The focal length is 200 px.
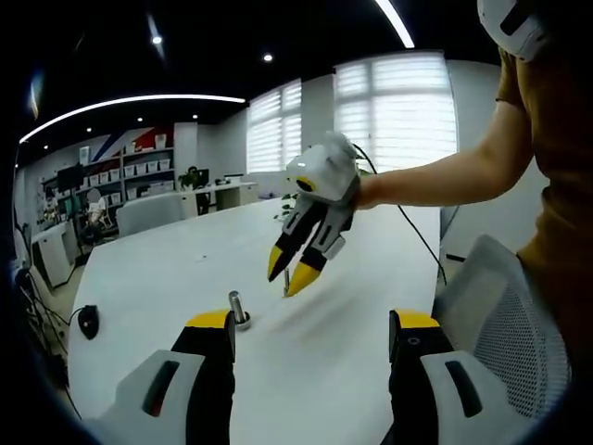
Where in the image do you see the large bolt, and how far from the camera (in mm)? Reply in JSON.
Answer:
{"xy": [238, 309], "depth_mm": 268}

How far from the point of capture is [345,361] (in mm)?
223

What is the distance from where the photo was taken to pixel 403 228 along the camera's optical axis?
0.803 m

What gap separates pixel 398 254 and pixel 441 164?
37.2cm

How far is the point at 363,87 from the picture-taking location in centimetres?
216.4

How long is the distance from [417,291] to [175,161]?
5010 millimetres

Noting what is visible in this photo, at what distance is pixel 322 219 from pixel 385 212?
0.944 meters

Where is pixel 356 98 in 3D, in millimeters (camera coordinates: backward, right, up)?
(-2283, 701, 1813)

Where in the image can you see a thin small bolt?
(286,279)

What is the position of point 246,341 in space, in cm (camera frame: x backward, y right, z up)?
(-25.6, -9.4, -17.7)

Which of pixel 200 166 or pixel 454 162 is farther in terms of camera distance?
pixel 200 166

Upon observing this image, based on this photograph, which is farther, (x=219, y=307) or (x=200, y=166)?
(x=200, y=166)

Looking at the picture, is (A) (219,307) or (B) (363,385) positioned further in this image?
(A) (219,307)

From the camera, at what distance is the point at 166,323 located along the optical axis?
10.25 inches

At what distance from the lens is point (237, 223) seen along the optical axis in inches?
34.76

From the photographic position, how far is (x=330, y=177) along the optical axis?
0.208 meters

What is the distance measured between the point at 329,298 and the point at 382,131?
249.0 cm

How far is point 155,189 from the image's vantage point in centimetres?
285.0

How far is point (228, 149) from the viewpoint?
4483 mm
